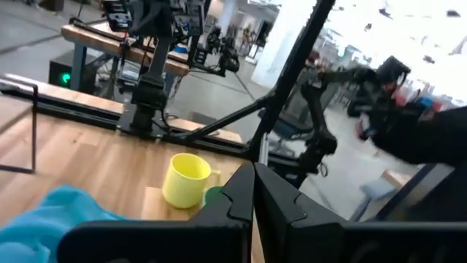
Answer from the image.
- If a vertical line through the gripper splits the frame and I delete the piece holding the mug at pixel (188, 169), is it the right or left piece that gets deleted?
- left
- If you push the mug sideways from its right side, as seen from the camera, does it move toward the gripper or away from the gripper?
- away from the gripper
